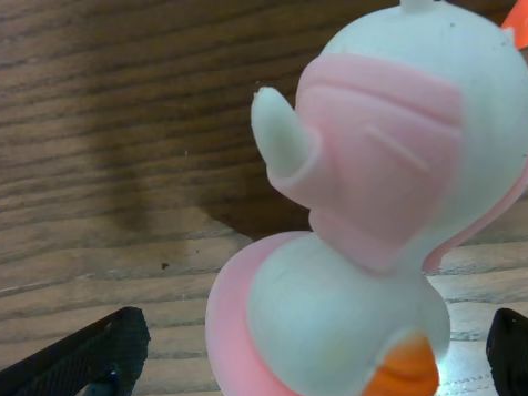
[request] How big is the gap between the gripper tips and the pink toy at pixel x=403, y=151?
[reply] I'd put it at 56 millimeters.
